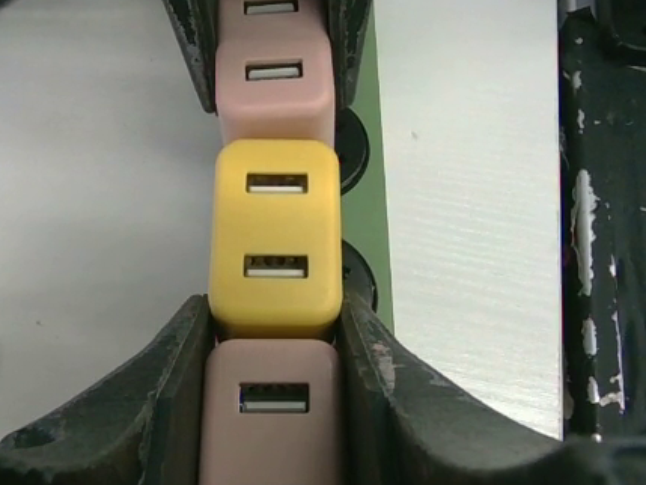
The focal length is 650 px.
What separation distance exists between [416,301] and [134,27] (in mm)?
155

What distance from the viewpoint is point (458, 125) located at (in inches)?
9.49

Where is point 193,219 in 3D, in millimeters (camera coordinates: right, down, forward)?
(-44, -8, 218)

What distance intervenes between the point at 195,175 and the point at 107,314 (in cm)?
5.7

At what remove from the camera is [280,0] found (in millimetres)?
149

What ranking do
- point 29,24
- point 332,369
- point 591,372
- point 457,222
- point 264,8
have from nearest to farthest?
point 332,369 → point 264,8 → point 591,372 → point 457,222 → point 29,24

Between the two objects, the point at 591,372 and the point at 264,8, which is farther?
the point at 591,372

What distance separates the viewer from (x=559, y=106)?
0.251 metres

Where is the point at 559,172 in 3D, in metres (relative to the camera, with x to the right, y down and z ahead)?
(0.083, -0.025, 0.235)

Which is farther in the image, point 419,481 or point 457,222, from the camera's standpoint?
point 457,222

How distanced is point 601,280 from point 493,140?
0.202 ft

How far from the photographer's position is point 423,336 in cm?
20.4

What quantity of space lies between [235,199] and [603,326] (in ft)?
0.444

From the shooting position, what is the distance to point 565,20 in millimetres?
266

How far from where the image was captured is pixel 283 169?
0.434 ft

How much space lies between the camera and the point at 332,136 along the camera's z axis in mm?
147

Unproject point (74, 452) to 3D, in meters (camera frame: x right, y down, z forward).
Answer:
(-0.025, 0.021, 0.063)

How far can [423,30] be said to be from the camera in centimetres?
26.1

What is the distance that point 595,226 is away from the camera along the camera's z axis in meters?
0.224

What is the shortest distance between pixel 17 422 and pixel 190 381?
110 mm

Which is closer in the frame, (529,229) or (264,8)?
(264,8)

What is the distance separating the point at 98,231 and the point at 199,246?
0.035 meters

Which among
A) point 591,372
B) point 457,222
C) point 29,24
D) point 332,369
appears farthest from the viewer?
point 29,24
